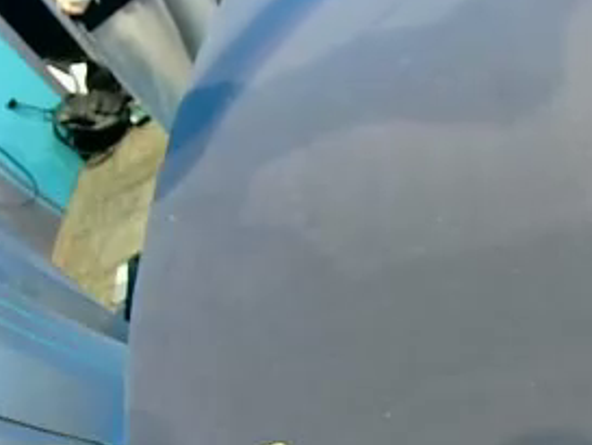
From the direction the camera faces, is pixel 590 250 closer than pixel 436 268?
Yes

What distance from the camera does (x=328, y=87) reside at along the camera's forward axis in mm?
426

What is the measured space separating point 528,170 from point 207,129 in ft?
1.106

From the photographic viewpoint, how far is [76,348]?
0.628 m

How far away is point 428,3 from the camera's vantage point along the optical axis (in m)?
0.437

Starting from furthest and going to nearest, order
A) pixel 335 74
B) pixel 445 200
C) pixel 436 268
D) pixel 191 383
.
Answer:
pixel 335 74 → pixel 191 383 → pixel 445 200 → pixel 436 268

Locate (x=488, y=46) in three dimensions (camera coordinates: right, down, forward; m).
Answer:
(0.158, -0.162, 0.361)

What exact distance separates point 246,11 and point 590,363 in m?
0.624

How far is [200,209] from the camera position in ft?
1.386

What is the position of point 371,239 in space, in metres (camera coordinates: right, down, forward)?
(0.052, 0.012, 0.311)

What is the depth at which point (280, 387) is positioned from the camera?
0.948 ft

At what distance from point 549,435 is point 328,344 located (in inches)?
5.82

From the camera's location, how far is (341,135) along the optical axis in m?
0.380

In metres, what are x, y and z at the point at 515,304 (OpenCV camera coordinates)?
(0.125, 0.047, 0.238)

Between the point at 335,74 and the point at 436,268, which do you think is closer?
the point at 436,268

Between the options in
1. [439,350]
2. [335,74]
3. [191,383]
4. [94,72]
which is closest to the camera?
[439,350]

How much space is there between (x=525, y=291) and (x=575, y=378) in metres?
0.060

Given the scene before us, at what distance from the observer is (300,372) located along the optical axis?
287mm

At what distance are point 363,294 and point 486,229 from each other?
3.57 inches

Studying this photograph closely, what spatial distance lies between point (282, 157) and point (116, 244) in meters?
1.711

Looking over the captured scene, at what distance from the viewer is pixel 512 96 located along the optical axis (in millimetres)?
318

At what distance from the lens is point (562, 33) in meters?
0.332
